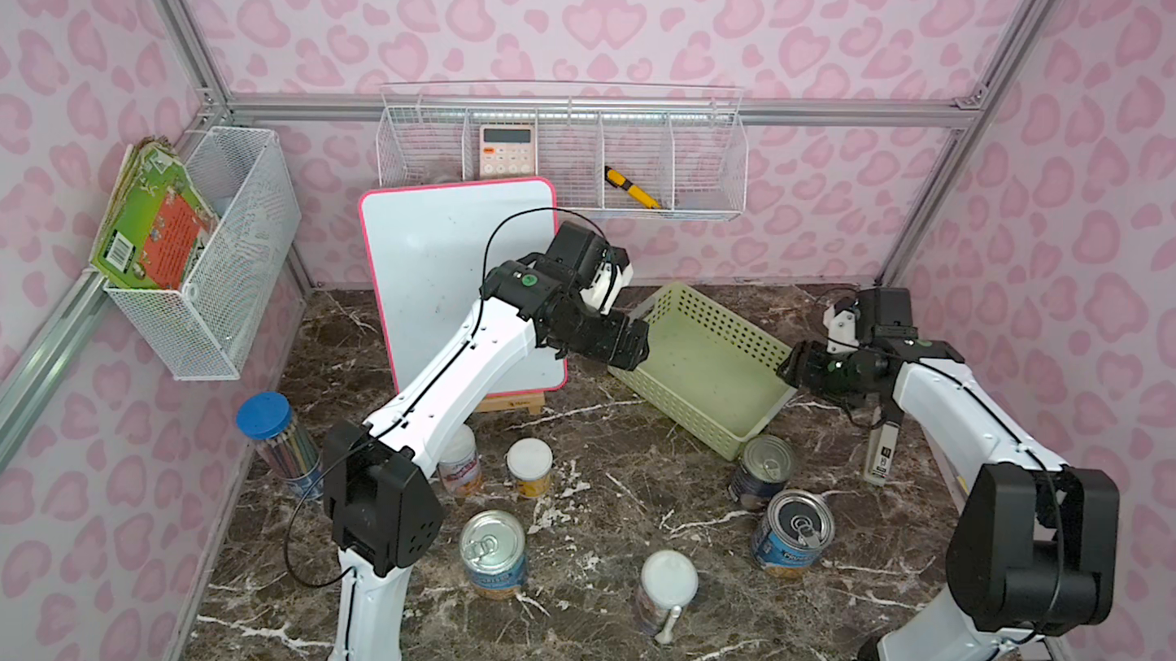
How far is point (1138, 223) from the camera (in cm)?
74.1
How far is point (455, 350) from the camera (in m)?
0.57
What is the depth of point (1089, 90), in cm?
80.1
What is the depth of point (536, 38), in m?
0.91
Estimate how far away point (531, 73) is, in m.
0.95
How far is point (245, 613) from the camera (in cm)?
83.8
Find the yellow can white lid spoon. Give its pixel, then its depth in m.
(668, 578), 0.733 m
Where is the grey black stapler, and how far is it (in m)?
(882, 449), 0.951 m
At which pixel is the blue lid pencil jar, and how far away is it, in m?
(272, 428), 0.790 m
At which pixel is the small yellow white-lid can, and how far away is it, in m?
(530, 461), 0.907 m
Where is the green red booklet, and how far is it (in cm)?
(158, 223), 74.9 cm
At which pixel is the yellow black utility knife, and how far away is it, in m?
(618, 179), 1.001 m
